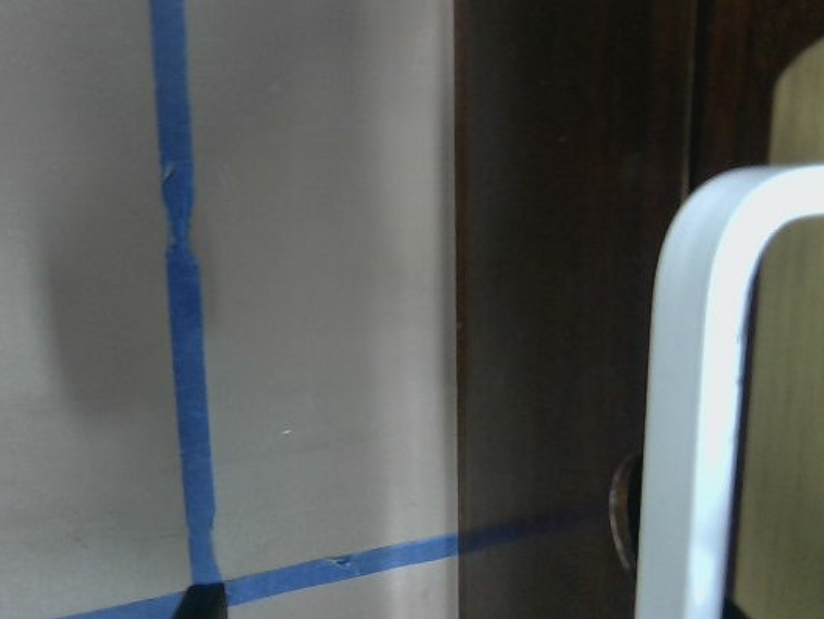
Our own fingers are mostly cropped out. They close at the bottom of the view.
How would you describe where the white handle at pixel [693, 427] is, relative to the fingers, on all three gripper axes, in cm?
Right 4.3 cm, up 4.4 cm, back 2.6 cm
